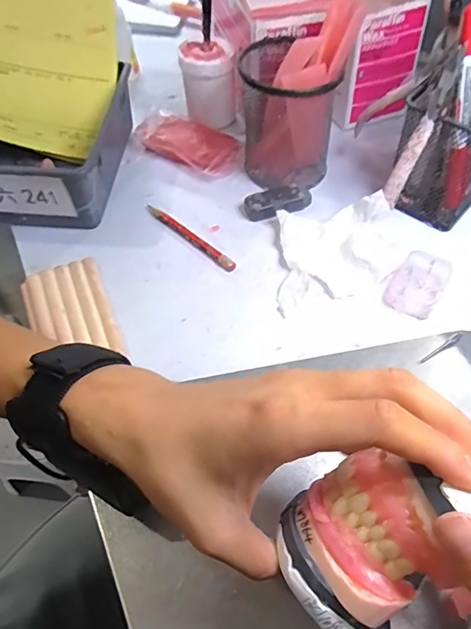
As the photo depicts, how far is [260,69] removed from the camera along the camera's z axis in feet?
1.576

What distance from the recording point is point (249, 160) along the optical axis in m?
0.502

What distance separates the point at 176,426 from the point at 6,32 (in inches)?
17.95

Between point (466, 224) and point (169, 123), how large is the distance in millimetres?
312

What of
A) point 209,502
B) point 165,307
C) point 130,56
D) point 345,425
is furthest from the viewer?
point 130,56

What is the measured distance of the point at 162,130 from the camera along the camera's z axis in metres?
0.526

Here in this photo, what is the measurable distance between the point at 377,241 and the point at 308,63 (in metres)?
0.148

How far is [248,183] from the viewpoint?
494 millimetres

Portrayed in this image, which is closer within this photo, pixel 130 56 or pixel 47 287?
pixel 47 287

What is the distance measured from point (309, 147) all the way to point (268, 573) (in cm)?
37.7

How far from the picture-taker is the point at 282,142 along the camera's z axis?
476mm

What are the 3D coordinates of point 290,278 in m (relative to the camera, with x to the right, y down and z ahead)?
(0.048, -0.027, 0.400)

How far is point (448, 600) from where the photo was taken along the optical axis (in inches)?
9.49

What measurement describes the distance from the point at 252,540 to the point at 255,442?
1.99 inches

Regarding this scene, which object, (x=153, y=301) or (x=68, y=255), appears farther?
(x=68, y=255)

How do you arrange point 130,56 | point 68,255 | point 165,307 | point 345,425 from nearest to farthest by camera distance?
point 345,425, point 165,307, point 68,255, point 130,56

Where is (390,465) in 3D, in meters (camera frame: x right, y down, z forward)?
(0.065, 0.063, 0.186)

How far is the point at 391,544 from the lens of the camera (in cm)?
17.5

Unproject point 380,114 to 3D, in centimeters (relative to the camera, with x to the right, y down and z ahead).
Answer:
(16.4, -21.4, 55.4)

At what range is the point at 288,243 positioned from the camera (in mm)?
426

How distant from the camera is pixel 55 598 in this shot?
433 mm

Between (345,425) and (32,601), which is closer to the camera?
(345,425)

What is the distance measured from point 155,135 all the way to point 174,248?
0.482ft
